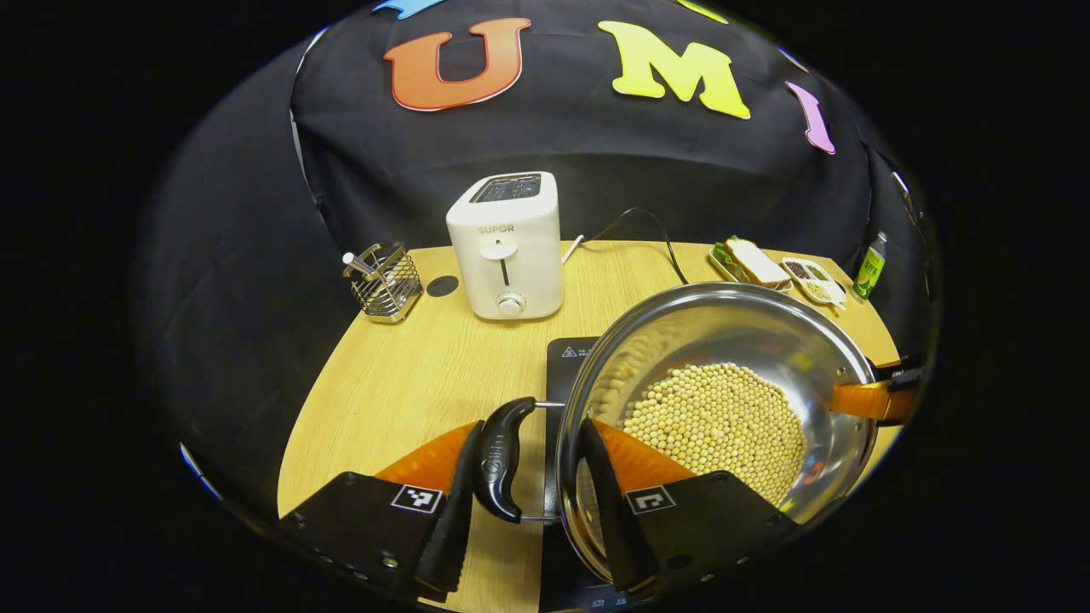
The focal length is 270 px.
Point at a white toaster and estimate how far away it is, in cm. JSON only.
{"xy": [505, 214], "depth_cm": 23.6}
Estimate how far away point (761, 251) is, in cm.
37.7
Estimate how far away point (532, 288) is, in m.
0.29
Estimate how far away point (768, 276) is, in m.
0.33
